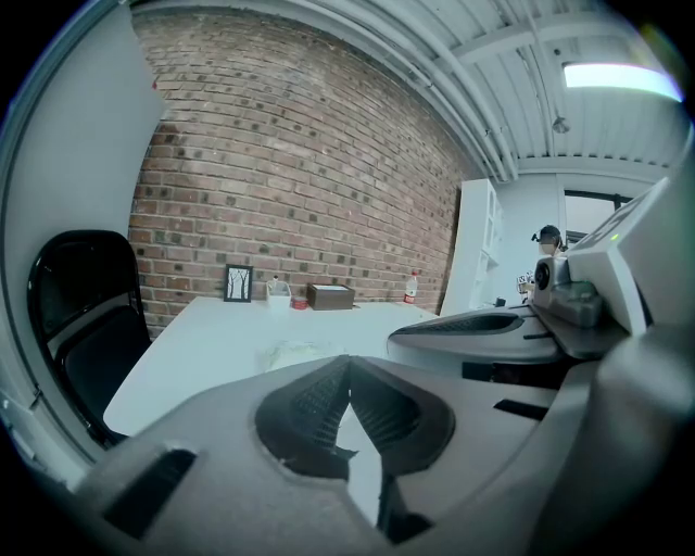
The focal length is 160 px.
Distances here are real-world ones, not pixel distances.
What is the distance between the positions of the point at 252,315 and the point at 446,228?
1.545 metres

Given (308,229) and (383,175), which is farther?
(383,175)

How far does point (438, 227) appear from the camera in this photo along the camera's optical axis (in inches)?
48.22

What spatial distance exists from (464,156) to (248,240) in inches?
86.29

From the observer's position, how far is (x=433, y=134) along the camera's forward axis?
1043mm

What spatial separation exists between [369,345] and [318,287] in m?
0.363

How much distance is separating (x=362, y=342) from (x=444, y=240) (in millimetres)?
1259

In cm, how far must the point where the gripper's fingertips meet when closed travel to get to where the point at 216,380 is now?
31.3

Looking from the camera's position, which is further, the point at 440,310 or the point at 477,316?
the point at 440,310

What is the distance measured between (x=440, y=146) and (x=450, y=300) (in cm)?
137.9

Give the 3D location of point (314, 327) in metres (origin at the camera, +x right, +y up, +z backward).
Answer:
(-0.113, -0.176, -0.537)

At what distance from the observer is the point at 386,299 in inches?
41.68

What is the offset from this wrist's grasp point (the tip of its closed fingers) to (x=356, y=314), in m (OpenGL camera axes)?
(0.034, -0.121, -0.618)

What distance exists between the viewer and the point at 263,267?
66.1cm

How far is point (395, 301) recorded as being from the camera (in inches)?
43.81

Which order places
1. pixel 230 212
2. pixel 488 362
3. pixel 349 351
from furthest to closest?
pixel 230 212 → pixel 349 351 → pixel 488 362

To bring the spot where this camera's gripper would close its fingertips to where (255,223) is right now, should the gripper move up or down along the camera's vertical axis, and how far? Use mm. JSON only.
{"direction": "up", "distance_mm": 271}

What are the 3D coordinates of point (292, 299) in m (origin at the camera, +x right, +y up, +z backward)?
(-0.240, -0.103, -0.694)

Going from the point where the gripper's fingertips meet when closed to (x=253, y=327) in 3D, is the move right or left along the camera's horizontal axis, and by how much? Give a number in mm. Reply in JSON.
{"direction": "left", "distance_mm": 294}

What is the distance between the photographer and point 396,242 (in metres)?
1.015

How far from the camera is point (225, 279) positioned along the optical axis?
56.5 centimetres

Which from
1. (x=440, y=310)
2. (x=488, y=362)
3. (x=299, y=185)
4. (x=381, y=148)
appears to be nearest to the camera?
(x=488, y=362)

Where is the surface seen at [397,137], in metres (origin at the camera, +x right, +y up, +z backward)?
(0.334, 0.920, -0.870)

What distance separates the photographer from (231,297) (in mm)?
576

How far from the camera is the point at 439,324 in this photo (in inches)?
4.24

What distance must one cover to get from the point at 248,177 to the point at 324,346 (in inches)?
27.37
